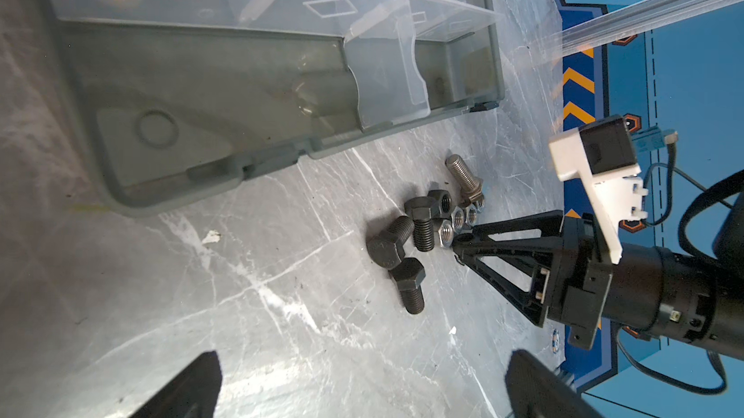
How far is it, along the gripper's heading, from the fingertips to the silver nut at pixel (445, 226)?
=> 17.2 cm
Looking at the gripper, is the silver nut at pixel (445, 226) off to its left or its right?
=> right
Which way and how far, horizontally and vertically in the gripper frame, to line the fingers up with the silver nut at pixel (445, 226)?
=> right by 7.7 cm, then down by 5.7 cm
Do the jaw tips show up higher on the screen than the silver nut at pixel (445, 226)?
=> no
